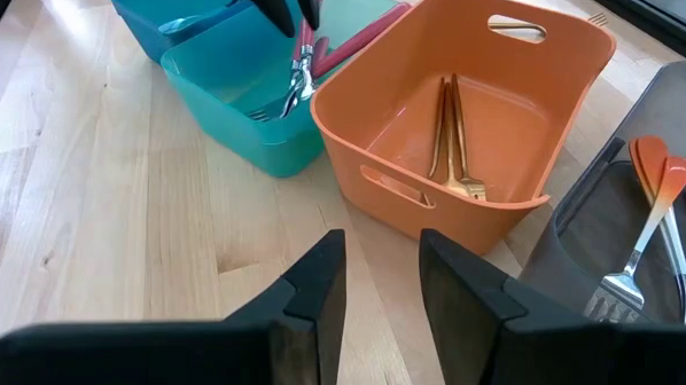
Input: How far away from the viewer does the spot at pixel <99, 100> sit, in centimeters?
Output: 36.0cm.
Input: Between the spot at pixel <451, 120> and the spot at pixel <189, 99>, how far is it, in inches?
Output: 8.2in.
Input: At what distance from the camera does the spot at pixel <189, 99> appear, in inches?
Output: 11.1in.
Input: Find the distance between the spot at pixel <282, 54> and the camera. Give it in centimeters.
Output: 37.9cm.
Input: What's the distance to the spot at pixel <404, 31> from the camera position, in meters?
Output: 0.283m.
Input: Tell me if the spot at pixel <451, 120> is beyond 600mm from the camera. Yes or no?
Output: No.
